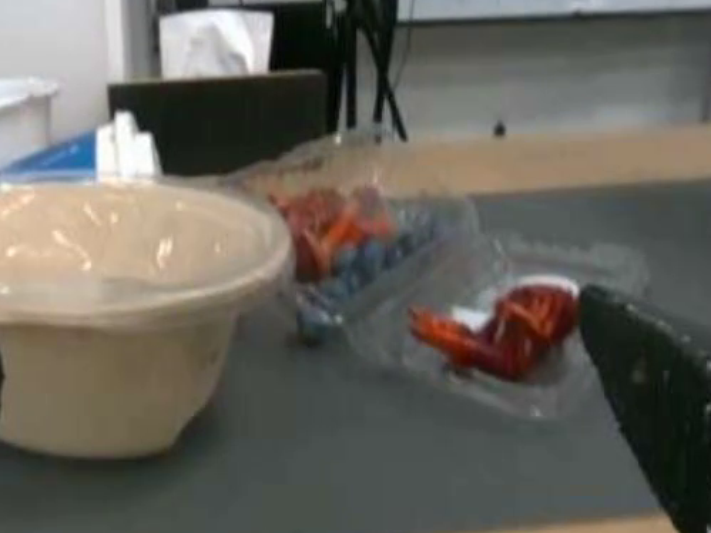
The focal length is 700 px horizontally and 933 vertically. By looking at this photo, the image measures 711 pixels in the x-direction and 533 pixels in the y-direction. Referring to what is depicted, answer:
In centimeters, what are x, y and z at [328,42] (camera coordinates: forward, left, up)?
(264.0, 11.0, 63.2)

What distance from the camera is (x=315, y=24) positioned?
2676mm

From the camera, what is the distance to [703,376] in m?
0.099

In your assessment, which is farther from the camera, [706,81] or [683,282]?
[706,81]

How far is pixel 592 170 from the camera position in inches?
29.99

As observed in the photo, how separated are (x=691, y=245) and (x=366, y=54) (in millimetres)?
2358

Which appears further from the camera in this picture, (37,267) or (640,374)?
(37,267)

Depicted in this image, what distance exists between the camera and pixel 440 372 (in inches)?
13.14

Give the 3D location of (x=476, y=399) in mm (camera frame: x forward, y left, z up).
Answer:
(322, -52, -44)

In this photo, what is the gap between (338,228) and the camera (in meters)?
0.496

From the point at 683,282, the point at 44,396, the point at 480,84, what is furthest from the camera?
the point at 480,84

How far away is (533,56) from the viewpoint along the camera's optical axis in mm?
3106

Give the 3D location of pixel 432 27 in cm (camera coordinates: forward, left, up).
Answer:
(277.2, -28.1, 68.8)

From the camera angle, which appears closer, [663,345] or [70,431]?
[663,345]

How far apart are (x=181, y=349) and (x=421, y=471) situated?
4.04 inches

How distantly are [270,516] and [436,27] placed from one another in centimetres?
265.7

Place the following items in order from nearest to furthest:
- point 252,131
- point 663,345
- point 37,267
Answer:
point 663,345 < point 37,267 < point 252,131

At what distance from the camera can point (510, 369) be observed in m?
0.353

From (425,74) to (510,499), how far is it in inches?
110.28

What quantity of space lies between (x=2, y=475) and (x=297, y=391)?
13.9 centimetres

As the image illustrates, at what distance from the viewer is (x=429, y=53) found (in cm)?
297.0

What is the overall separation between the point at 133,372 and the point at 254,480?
0.060 metres

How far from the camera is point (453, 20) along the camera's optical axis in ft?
9.014
